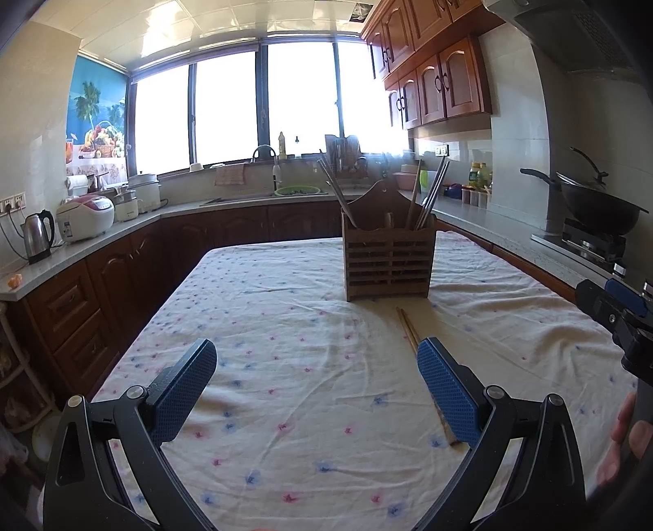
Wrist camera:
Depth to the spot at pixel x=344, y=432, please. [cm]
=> 18 centimeters
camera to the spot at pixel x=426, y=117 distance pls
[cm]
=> 123 centimeters
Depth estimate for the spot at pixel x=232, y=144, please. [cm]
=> 192 centimeters
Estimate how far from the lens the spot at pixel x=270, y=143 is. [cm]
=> 193 centimeters
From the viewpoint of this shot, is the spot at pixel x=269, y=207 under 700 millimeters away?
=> No
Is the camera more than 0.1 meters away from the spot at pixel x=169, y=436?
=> No
